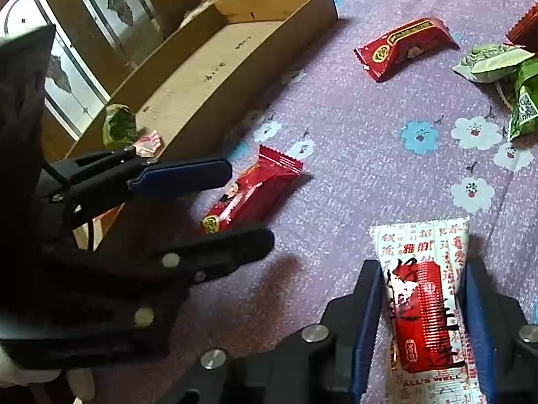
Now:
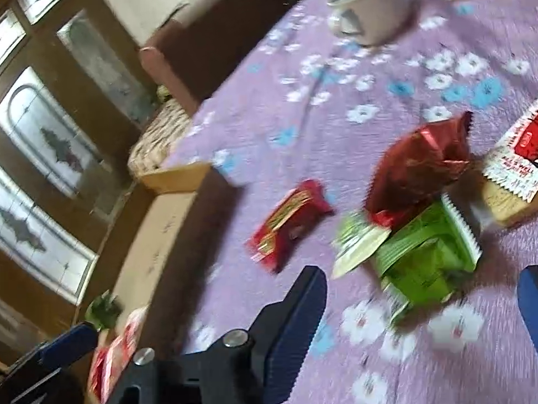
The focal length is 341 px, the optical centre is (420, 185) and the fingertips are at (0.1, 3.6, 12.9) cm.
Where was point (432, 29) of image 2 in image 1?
out of view
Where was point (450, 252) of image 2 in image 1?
out of view
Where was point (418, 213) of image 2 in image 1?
out of view
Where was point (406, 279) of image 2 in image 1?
out of view
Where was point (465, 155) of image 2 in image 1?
out of view
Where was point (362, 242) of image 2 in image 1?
[504, 55]
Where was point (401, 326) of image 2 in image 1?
[519, 141]
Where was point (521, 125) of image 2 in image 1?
out of view
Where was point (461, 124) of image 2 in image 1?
out of view
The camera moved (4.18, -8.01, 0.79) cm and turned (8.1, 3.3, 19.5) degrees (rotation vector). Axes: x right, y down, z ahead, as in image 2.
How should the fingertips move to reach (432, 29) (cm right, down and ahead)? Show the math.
Same point in image 1: out of view, so can't triangulate
Depth by eye ~ 30.2 cm
Right of the camera ~ 1.2 cm
Down from the camera ~ -14.9 cm
Offset = (right, down, depth) - fingertips = (1.2, -14.9, 30.2) - (0.1, 3.6, 12.9) = (1.1, -18.5, 17.3) cm
Would closing now pinch that exact spot? no
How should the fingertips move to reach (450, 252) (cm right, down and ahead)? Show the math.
Same point in image 1: out of view, so can't triangulate
Depth by eye ~ 14.1 cm
Right of the camera = (x - centre x) * depth / focal length = (450 - 420) * 14.1 / 341 = 1.2 cm
Down from the camera = (y - centre y) * depth / focal length = (252 - 185) * 14.1 / 341 = 2.8 cm
Offset = (right, down, depth) - fingertips = (1.2, 2.8, 14.1) - (0.1, 3.6, 12.9) = (1.1, -0.8, 1.2) cm
Would closing now pinch that exact spot? maybe
